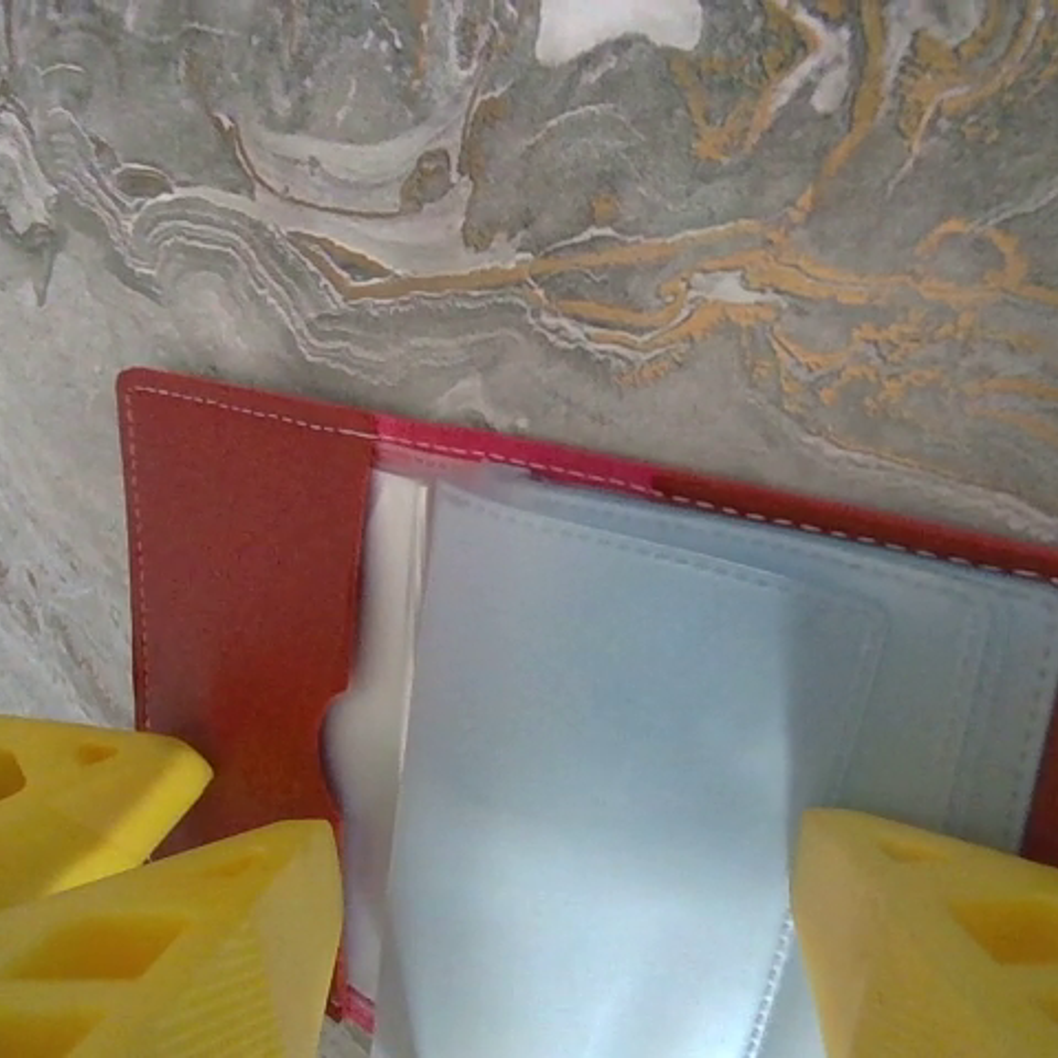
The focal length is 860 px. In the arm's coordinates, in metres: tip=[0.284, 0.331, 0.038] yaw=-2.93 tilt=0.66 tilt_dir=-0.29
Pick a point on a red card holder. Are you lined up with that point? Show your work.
Red card holder: at (243, 479)
Spot straight below the gripper: (635, 803)
Offset right in the image ≈ -0.073 m
Offset up in the image ≈ 0.037 m
Image right, in the arm's axes = (cos(yaw), sin(yaw)) = (cos(-2.93), sin(-2.93)) = (-0.978, -0.210)
Image up, in the arm's axes = (-sin(yaw), cos(yaw)) = (0.210, -0.978)
Move = offset right × image right + offset up × image up = -0.073 × (-0.978, -0.210) + 0.037 × (0.210, -0.978) = (0.079, -0.021) m
Goal = tip + move = (0.284, 0.331) + (0.079, -0.021) = (0.363, 0.310) m
Distance to move = √(0.079² + (-0.021)²) = 0.082 m
Lined up (within 0.02 m)? 0.082 ≥ 0.02, so no
